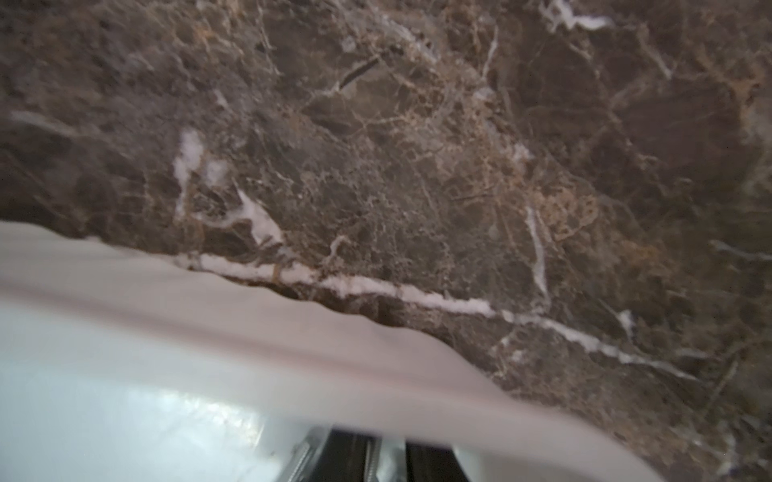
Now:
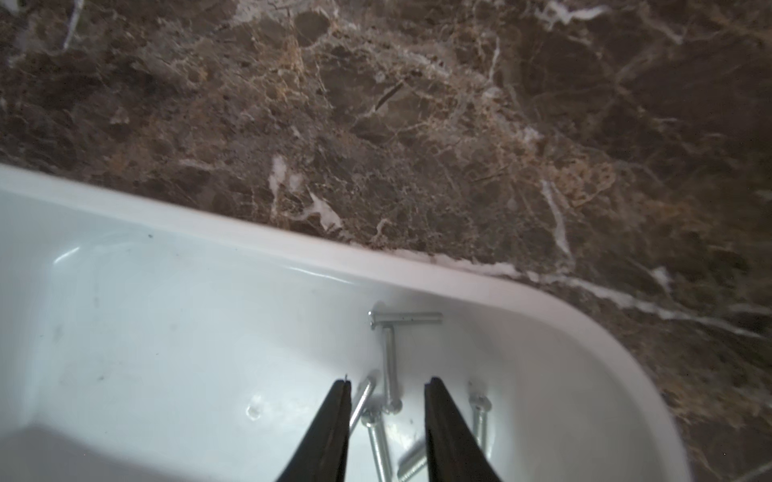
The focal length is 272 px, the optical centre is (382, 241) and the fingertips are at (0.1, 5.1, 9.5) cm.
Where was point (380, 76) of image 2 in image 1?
[348, 43]
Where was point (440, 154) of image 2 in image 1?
[418, 160]
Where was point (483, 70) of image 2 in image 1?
[477, 64]
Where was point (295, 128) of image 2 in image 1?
[220, 94]
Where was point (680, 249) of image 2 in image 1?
[644, 293]
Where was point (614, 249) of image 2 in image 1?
[589, 289]
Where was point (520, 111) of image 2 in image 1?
[512, 123]
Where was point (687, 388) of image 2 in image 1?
[634, 430]
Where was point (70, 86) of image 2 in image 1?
out of view
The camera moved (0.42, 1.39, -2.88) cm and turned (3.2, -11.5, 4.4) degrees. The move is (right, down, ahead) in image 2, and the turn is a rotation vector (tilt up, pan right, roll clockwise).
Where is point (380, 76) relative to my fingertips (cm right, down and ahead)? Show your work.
Same point in image 1: (348, 43)
Lens distortion: small
Corrected for the turn = (348, 43) rotated by (-3.2, 11.5, -4.4) degrees = (389, 68)
Shift in x = 389 - 380 = 9 px, too small to triangulate
Depth by eye ≈ 12.9 cm
Right of the camera ≈ -0.1 cm
Down from the camera ≈ -7.3 cm
Offset = (right, down, depth) - fingertips = (-0.1, -7.3, 12.9) - (0.1, 5.1, 9.5) = (-0.2, -12.4, 3.4) cm
Is that point where the fingertips would close? no
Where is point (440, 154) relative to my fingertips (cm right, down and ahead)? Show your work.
Same point in image 1: (418, 160)
Lens distortion: small
Corrected for the turn = (418, 160) rotated by (-3.2, 11.5, -4.4) degrees = (469, 168)
Shift in x = 469 - 440 = 29 px
Pixels from centre = 469 - 382 = 87 px
Depth = (focal length × move right - pixels from centre × move ahead) / shift = (272 × 0.42 - 87 × (-2.88)) / 29 = (114.24 - (-250.56)) / 29 = 364.8 / 29 = 12.6 cm
Right of the camera ≈ 2.7 cm
Down from the camera ≈ -3.8 cm
Offset = (right, down, depth) - fingertips = (2.7, -3.8, 12.6) - (0.1, 5.1, 9.5) = (2.6, -8.9, 3.1) cm
Is that point where the fingertips would close? no
